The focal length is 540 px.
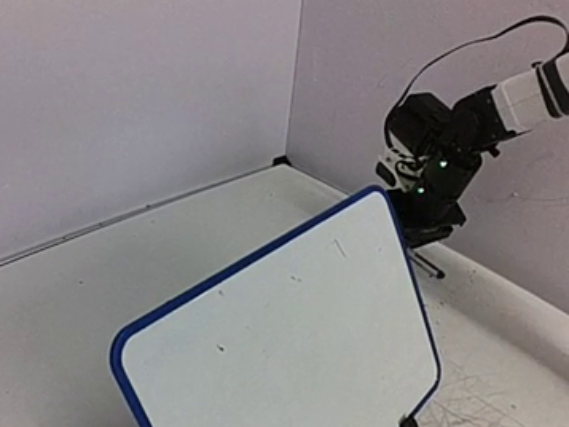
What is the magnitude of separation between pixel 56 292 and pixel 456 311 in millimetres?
501

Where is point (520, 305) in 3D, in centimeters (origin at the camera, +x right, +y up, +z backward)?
(32.3, -11.8, -68.7)

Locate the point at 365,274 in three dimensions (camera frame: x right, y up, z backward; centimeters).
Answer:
(6.8, -5.1, -45.1)

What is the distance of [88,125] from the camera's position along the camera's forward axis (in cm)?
71.4

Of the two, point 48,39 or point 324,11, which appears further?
point 324,11

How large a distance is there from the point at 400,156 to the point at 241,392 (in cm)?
46.4

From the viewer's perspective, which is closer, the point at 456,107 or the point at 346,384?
the point at 346,384

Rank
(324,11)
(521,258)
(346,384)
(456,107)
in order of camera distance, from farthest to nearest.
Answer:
1. (324,11)
2. (521,258)
3. (456,107)
4. (346,384)

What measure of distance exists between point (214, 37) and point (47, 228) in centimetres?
38.2

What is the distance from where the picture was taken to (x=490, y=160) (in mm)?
750

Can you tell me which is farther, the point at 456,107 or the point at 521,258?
the point at 521,258

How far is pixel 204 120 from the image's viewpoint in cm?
86.4

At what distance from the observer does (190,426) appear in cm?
31.0

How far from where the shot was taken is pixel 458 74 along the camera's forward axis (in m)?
0.749

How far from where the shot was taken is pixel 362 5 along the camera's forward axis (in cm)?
82.5

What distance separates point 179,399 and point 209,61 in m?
0.621

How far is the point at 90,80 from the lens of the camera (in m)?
0.688

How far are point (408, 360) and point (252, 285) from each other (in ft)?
0.649

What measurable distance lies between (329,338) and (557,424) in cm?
30.6

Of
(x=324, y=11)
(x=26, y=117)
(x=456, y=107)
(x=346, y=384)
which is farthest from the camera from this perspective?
(x=324, y=11)

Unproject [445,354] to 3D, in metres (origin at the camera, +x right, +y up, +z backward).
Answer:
(0.187, -0.158, -0.591)

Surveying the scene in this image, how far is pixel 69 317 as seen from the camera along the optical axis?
1.901ft

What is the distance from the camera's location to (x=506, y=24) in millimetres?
675
